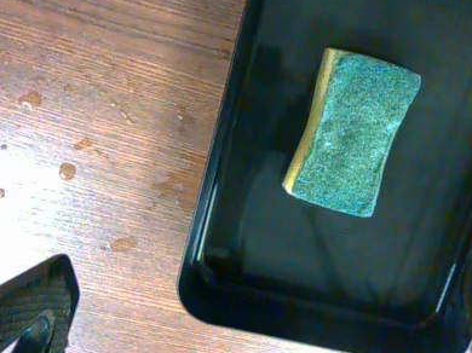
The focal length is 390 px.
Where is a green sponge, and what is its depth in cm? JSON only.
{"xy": [366, 88], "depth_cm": 23.1}
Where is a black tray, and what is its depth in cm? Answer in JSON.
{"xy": [466, 3], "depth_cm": 24.7}
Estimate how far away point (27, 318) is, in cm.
7.6
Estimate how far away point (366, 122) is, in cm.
23.4
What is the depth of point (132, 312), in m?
0.280
